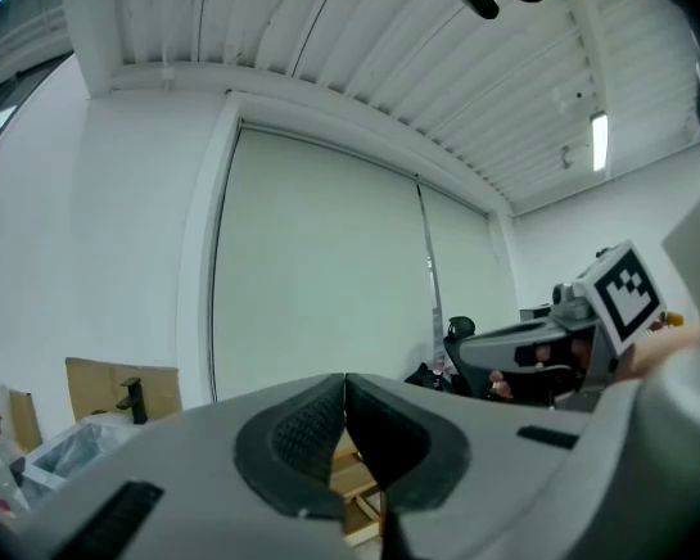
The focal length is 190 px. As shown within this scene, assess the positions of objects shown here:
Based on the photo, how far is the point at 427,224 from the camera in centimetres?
184.0

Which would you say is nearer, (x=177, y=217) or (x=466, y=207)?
(x=177, y=217)

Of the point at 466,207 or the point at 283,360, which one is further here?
the point at 466,207

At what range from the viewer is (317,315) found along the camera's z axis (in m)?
1.13

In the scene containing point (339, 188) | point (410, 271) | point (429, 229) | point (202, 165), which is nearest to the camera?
point (202, 165)

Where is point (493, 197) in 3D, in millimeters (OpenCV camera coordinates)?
(2190, -1239, 2413)

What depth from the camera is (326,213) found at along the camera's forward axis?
1305 millimetres

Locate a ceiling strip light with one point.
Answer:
(600, 140)

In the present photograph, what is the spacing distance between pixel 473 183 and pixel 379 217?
65.07 inches

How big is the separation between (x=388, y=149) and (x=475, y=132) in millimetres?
1033

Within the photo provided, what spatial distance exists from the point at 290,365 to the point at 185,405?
1.810ft

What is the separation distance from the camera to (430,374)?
125.3cm

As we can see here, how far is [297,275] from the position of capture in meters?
1.12

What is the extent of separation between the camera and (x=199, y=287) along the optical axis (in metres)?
0.73

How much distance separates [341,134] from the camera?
138.0 centimetres

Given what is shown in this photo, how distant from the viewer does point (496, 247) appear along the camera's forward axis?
99.20 inches

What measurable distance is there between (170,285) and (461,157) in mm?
2895

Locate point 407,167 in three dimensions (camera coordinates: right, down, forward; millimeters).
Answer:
(607, -1167, 1798)
